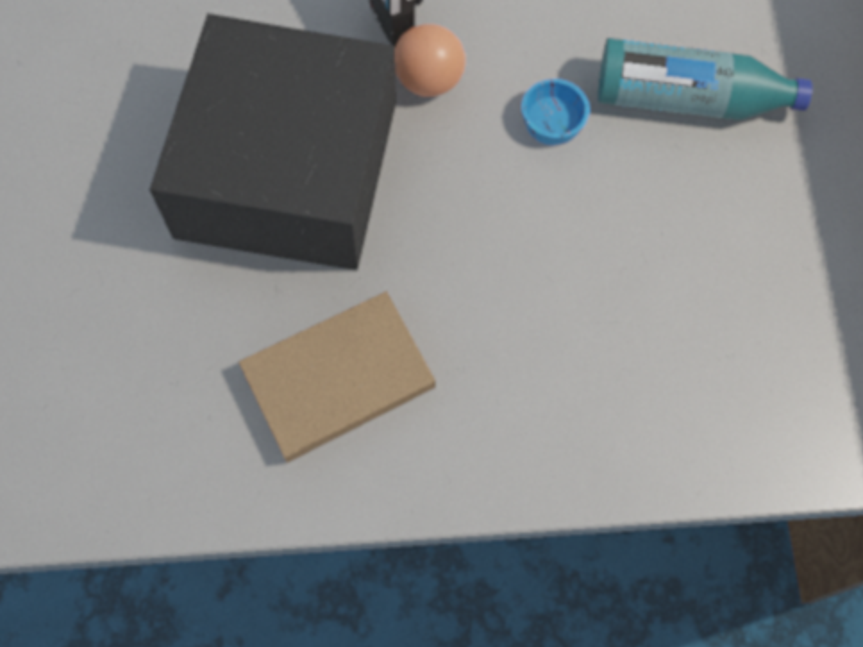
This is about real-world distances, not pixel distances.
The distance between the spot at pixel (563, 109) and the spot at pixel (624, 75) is 72 millimetres.
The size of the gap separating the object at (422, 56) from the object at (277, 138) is 8 millimetres.
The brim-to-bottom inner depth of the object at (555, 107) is 21 millimetres.
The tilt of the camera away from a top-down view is 20 degrees.
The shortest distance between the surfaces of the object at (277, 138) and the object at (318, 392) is 35 millimetres.
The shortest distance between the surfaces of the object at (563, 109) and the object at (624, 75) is 11 millimetres.
